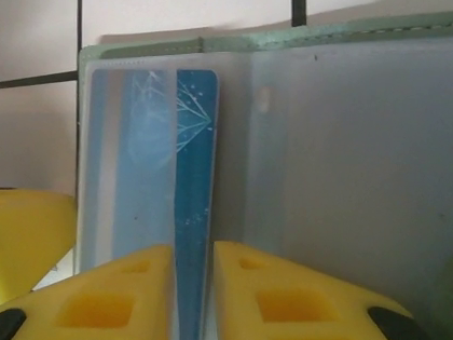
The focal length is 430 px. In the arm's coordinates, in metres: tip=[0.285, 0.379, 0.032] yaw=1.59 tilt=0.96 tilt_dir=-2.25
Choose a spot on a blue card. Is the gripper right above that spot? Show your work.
Blue card: at (196, 158)
Spot straight below the gripper: (251, 250)
Error right in the picture ≈ -0.007 m
Error up in the picture ≈ 0.023 m
Picture right, in the arm's axes = (cos(yaw), sin(yaw)) = (cos(1.59), sin(1.59)) = (-0.019, 1.000)
Picture up, in the arm's axes = (-sin(yaw), cos(yaw)) = (-1.000, -0.019)
Move = error right * picture right + error up * picture up = -0.007 * (-0.019, 1.000) + 0.023 * (-1.000, -0.019) = (-0.023, -0.007) m
Goal = tip + move = (0.285, 0.379) + (-0.023, -0.007) = (0.262, 0.372) m
Length of the move = sqrt((-0.023)^2 + (-0.007)^2) = 0.024 m
Lined up (within 0.02 m)? 0.024 >= 0.02, so no
